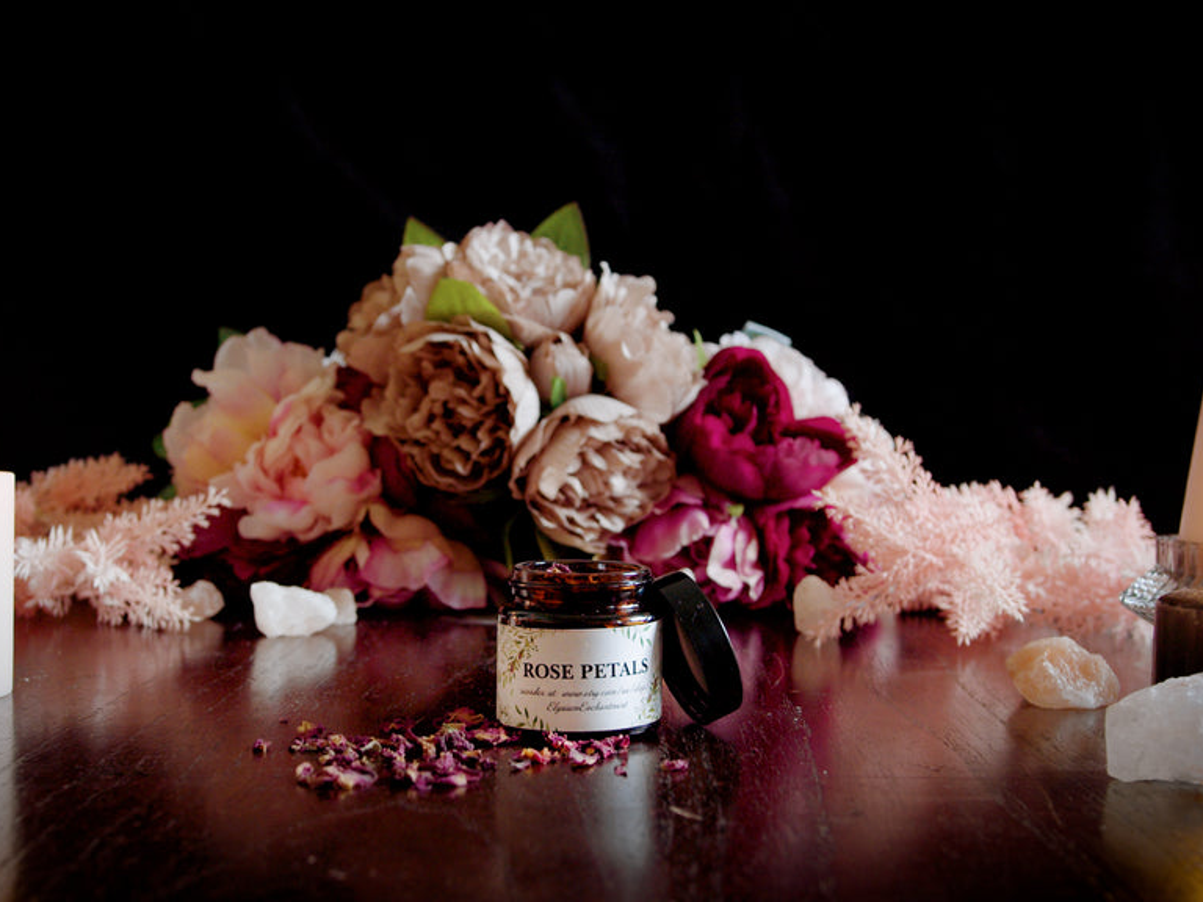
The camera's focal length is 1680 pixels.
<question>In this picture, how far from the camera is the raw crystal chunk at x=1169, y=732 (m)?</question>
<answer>About 0.619 meters</answer>
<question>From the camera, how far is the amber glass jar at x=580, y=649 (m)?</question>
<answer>About 0.662 meters</answer>
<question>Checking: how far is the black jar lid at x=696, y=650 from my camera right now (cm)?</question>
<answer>About 67.6 centimeters</answer>
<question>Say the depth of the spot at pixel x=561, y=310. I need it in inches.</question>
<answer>About 37.7 inches</answer>
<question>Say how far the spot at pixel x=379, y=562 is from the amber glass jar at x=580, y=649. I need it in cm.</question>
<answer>About 34.1 centimeters</answer>
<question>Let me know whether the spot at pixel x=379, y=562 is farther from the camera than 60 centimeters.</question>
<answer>Yep</answer>
